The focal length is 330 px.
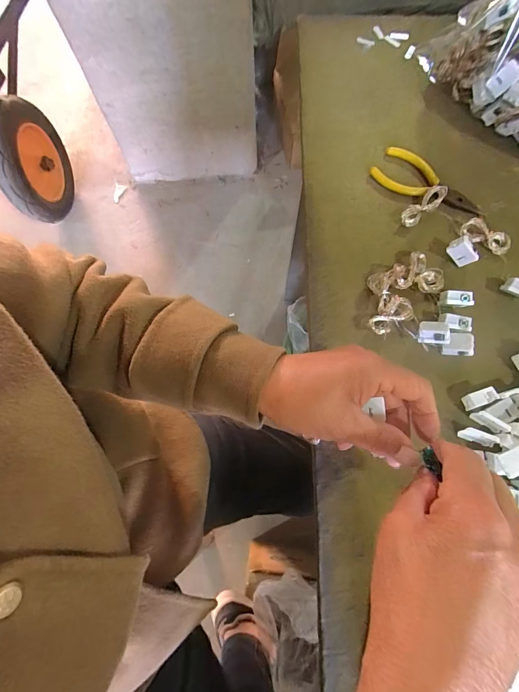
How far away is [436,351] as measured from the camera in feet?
1.055

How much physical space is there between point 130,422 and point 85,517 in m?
0.153

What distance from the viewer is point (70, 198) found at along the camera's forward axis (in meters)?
1.176

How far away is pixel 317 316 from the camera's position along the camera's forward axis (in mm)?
331

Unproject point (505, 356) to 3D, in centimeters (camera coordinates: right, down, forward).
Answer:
(23.5, 1.1, 32.0)

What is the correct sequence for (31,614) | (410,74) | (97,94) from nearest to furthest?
1. (31,614)
2. (410,74)
3. (97,94)

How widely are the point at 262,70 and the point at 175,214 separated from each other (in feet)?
1.893

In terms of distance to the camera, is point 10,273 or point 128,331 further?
point 128,331

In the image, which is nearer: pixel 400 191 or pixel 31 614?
pixel 31 614

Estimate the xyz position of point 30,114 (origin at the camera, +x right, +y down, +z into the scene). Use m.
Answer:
(-0.664, -0.672, 0.967)

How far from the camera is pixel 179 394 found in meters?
0.261

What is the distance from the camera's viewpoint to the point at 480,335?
0.328 meters

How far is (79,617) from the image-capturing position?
0.593 ft

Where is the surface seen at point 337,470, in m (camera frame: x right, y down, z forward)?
(0.070, 0.111, 0.298)

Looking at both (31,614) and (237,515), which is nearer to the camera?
(31,614)

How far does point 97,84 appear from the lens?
2.830ft

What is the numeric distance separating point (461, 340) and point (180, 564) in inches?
13.76

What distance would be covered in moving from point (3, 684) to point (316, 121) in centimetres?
50.8

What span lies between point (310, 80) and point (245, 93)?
24.93 inches

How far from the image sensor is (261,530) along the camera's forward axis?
0.933 m

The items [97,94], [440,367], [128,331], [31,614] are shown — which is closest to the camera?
[31,614]

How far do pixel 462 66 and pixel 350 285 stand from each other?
281mm

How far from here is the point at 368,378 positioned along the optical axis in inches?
8.76
